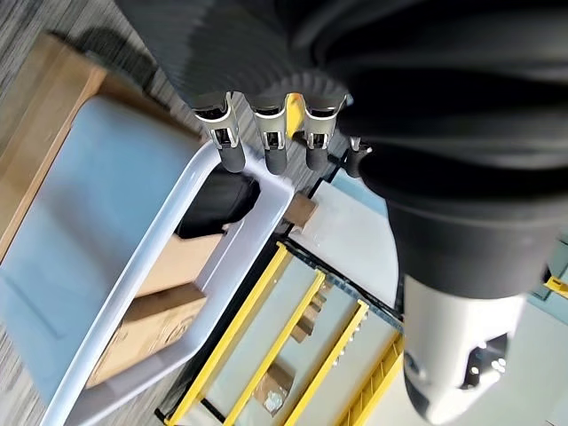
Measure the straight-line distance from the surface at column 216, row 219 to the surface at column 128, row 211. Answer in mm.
approx. 215 millimetres

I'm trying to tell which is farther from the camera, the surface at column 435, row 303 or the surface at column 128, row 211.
the surface at column 128, row 211

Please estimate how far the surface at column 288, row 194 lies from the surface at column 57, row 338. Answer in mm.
approx. 482 millimetres

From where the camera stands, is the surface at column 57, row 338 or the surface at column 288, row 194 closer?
the surface at column 57, row 338

